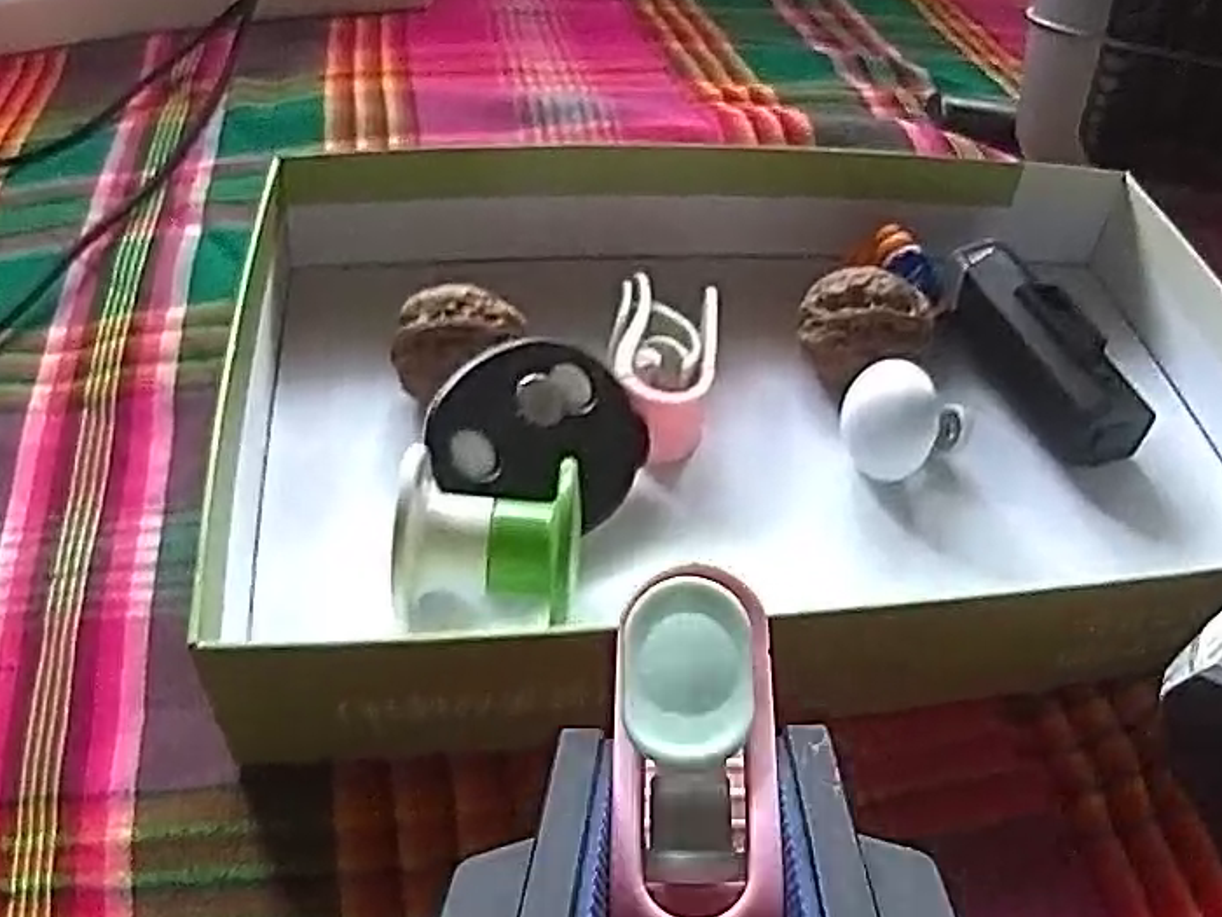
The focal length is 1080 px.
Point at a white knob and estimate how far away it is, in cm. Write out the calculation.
Pixel: (892, 420)
Endpoints: (850, 462), (934, 383)
Size in the image = sqrt((934 - 850)**2 + (462 - 383)**2) = 115 px
Actual size ~ 2.5 cm
Depth = focal length * actual size / size in the image = 1080 * 2.5 / 115 = 23.5 cm
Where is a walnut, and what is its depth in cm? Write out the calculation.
Pixel: (456, 332)
Endpoints: (393, 366), (493, 294)
Size in the image = sqrt((493 - 393)**2 + (366 - 294)**2) = 123 px
Actual size ~ 2.7 cm
Depth = focal length * actual size / size in the image = 1080 * 2.7 / 123 = 23.7 cm
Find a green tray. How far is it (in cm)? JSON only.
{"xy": [1215, 332], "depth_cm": 26.0}
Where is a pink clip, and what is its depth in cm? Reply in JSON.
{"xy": [692, 874], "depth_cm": 10.4}
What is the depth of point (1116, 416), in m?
0.24
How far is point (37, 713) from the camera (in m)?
0.17
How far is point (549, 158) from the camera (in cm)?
25.8
